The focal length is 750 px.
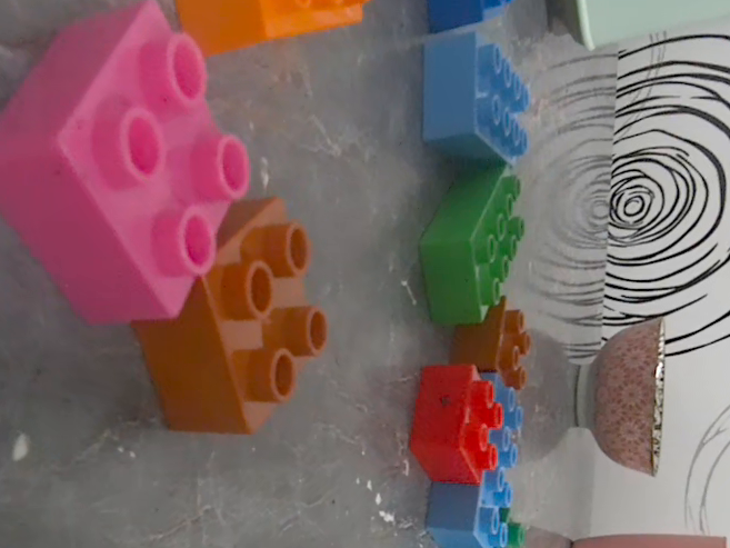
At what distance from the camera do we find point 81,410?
0.386ft

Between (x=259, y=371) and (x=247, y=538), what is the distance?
0.052m

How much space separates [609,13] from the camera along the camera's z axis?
0.479m

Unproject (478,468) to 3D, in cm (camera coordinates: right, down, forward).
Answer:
(4.0, 6.8, 27.5)

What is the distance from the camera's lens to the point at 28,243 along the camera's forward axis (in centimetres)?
11.0

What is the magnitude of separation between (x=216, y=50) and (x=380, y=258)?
108mm

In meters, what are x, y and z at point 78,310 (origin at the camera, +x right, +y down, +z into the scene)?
(-0.048, 0.006, 0.119)

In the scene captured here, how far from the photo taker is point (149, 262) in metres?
0.109

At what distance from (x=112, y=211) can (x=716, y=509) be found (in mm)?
755

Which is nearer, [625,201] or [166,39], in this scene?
[166,39]

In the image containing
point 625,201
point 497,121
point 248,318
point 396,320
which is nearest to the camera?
point 248,318

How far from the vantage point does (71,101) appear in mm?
100

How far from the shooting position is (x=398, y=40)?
0.874 feet

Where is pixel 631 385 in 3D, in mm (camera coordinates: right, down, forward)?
(192, 82, 585)

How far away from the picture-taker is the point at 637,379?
584mm

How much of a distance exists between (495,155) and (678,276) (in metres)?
0.567

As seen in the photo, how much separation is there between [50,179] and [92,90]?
0.040 ft

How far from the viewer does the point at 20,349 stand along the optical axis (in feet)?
0.351

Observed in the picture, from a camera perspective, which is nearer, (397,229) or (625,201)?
(397,229)

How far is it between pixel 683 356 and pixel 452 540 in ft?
1.873

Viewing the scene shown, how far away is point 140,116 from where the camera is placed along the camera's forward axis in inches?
4.02

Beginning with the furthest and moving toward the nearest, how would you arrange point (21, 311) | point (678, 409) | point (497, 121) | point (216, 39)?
point (678, 409), point (497, 121), point (216, 39), point (21, 311)

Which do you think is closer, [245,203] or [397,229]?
[245,203]
